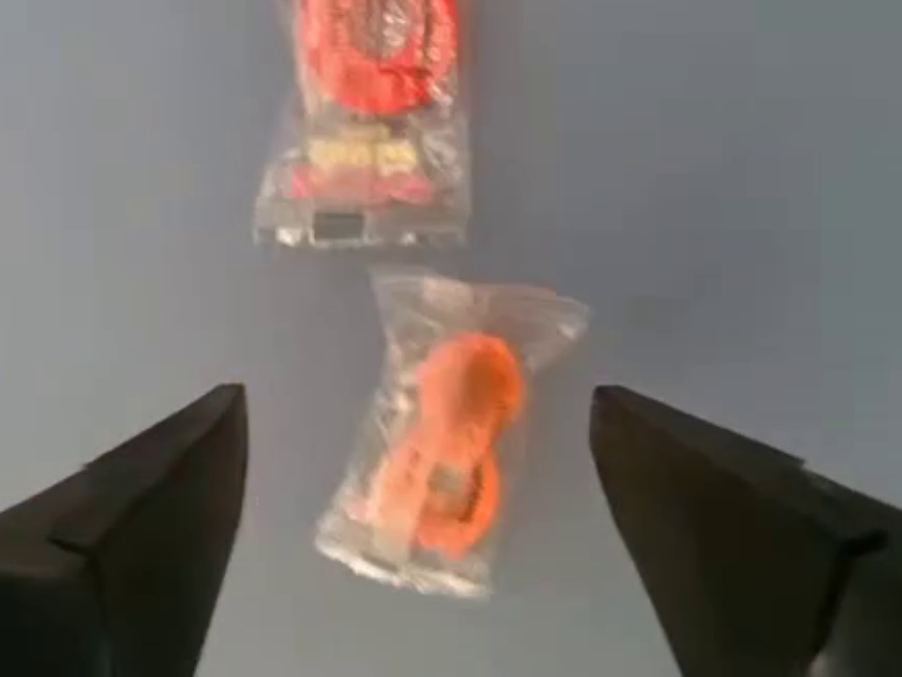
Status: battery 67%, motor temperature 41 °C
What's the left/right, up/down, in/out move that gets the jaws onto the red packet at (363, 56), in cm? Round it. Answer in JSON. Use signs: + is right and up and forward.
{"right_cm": -1, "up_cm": 6, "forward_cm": 1}

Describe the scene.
Two clear plastic packets with red and orange contents or markings lie on a plain grey surface. One is cut off by the top edge of the photo, and the other lies tilted near the middle. Dark gripper fingers reach in from the lower left and lower right.

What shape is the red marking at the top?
It looks like a rounded ring, partly cut off by the photo's edge.

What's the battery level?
The battery is at 67%.

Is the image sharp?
No, it is rather blurry, with fine details smeared.

